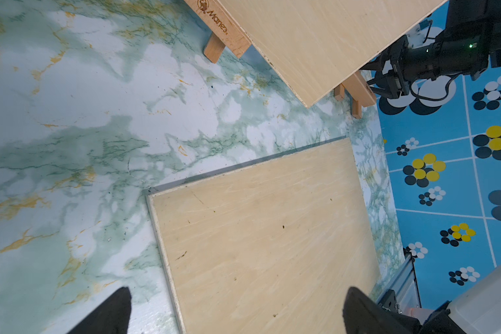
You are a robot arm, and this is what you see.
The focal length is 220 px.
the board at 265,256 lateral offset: Right 4.1 centimetres
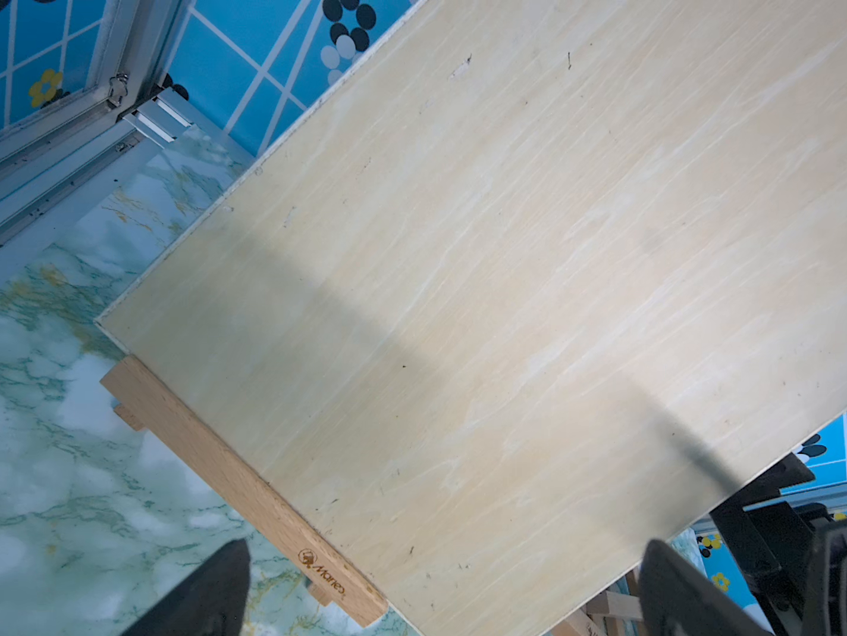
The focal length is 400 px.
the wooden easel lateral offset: Left 10.6 centimetres
